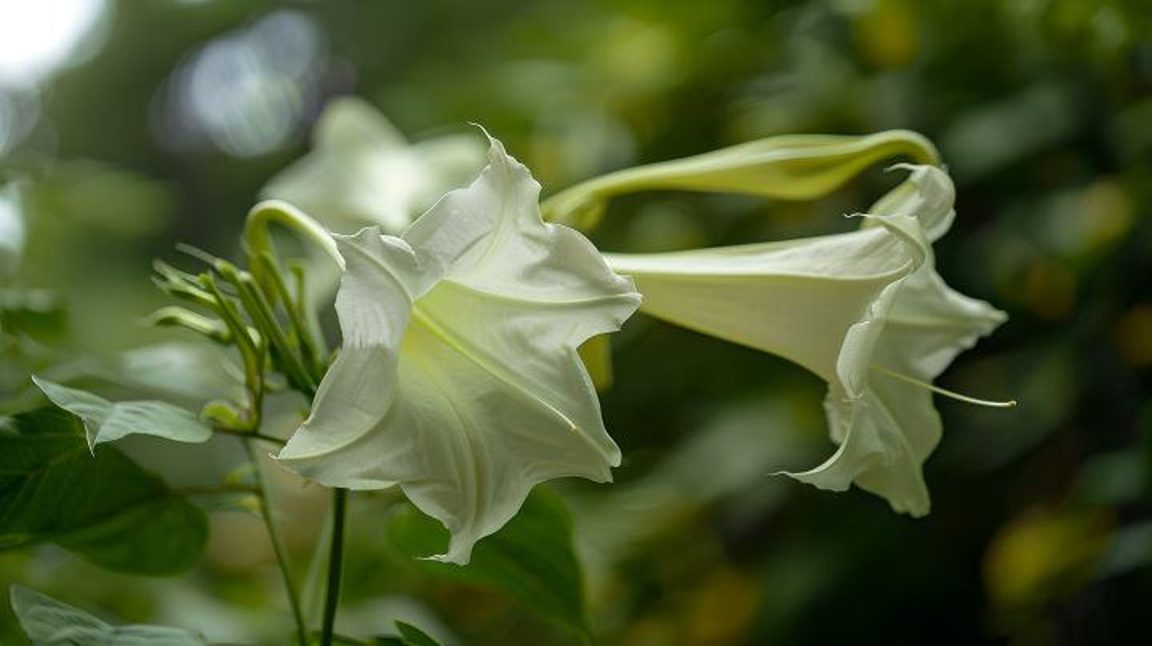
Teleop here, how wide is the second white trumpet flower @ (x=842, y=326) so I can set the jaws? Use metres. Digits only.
0.120
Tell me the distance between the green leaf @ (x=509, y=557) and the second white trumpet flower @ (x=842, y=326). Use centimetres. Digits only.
14.6
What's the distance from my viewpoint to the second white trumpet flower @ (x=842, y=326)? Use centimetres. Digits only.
31.2
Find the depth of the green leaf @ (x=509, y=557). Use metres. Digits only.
0.333
